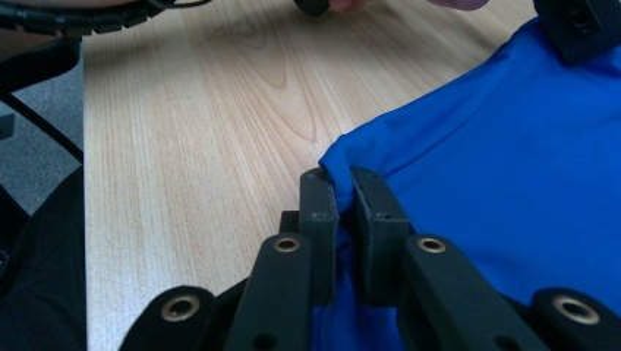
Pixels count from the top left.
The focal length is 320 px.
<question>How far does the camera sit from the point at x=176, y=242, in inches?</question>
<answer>Around 4.8 in.</answer>
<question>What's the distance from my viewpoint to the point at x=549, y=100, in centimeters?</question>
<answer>Around 13.8 cm.</answer>
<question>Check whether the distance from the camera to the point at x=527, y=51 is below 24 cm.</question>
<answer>Yes.</answer>
